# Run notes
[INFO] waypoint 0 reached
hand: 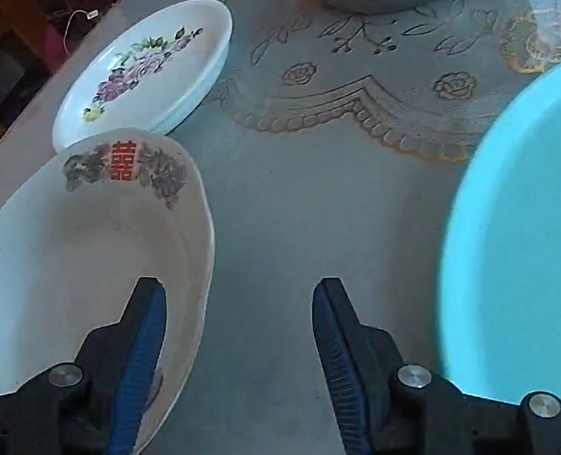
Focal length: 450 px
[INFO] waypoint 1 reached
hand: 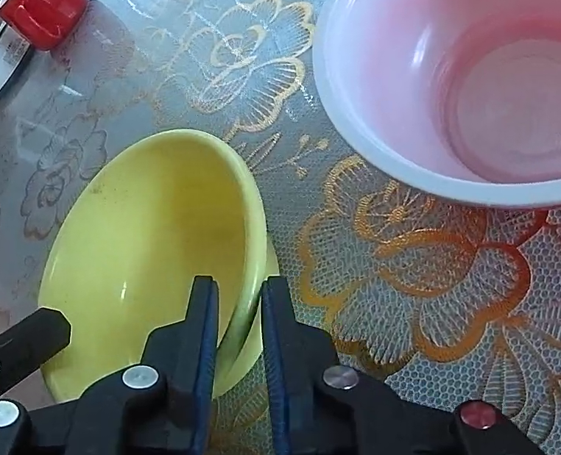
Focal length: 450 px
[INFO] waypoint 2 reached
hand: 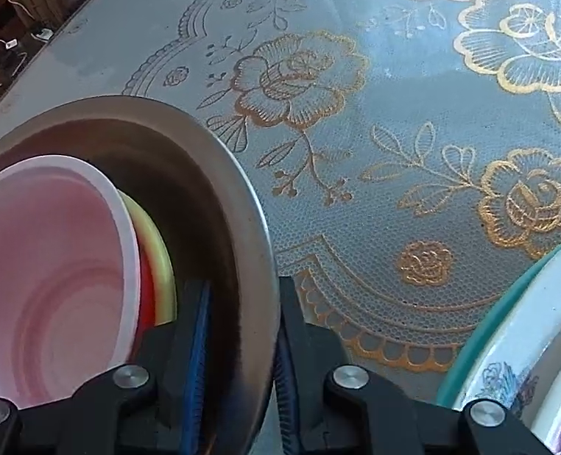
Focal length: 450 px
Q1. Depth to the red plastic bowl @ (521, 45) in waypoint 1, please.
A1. 13.9 cm

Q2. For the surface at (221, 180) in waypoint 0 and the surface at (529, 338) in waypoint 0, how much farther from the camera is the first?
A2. 10.3 cm

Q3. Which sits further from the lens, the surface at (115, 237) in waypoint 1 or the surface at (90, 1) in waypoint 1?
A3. The surface at (90, 1) in waypoint 1

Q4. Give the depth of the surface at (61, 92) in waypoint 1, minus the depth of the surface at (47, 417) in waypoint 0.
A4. 30.5 cm

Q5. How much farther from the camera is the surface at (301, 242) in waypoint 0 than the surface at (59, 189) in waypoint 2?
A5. 4.6 cm

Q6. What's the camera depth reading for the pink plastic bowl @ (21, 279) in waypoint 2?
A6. 16.2 cm

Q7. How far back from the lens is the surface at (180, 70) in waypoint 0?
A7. 30.1 cm

